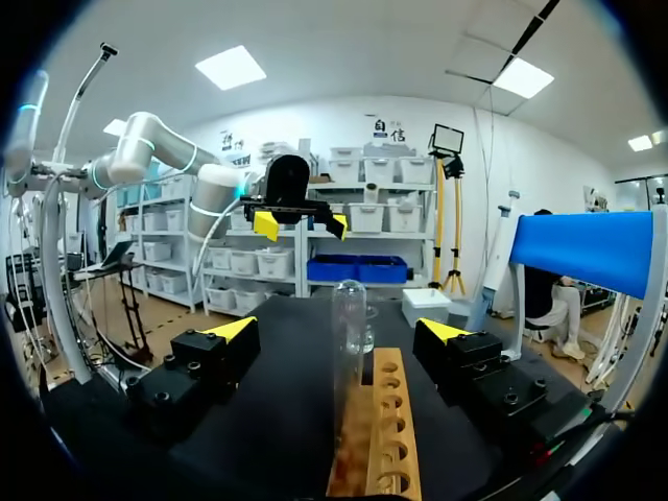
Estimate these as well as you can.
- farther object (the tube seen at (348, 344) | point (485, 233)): Point (485, 233).
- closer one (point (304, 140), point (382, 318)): Point (382, 318).
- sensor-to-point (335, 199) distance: 2.25m.
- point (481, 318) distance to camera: 0.26m.
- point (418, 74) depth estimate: 1.70m.
